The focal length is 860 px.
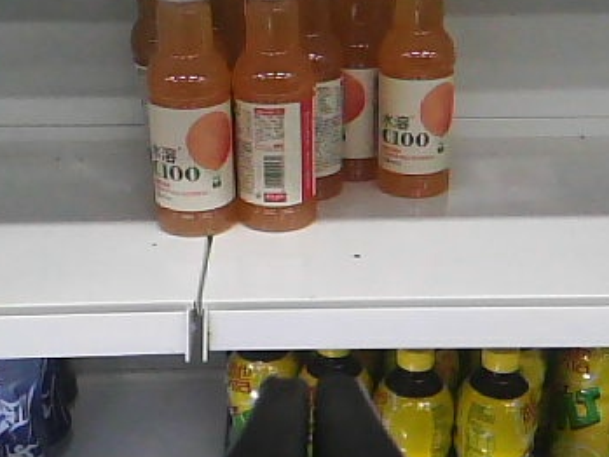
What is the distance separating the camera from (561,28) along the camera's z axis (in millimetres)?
849

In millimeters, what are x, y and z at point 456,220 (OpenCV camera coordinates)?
(123, -6, 699)

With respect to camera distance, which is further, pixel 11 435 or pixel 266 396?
pixel 11 435

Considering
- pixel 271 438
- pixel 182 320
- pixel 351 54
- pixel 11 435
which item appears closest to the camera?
pixel 271 438

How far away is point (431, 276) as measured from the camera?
61.0cm

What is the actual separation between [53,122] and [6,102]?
49 millimetres

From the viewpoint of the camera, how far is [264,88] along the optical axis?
63.4 centimetres

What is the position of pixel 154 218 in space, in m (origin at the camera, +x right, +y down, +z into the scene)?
(-0.123, -0.008, 0.706)

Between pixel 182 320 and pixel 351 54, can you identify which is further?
pixel 351 54

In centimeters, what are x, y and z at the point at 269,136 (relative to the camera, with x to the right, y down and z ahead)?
(-2.6, -6.9, 64.5)

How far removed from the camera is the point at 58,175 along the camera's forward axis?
2.601 feet

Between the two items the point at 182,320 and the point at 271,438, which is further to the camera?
the point at 182,320

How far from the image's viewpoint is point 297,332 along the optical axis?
583 mm

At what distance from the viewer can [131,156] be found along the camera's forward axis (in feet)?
2.735

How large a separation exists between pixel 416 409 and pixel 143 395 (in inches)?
15.58

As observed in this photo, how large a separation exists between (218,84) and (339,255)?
0.155 metres

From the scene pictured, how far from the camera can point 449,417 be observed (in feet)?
2.338

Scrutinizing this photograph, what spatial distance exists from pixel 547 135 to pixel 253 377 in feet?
1.296

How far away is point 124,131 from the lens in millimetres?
876

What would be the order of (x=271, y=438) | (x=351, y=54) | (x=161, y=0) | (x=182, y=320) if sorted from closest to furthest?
(x=271, y=438) < (x=182, y=320) < (x=161, y=0) < (x=351, y=54)

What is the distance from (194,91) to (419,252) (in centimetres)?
20.5

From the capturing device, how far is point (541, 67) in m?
0.864

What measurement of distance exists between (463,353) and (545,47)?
1.083 ft
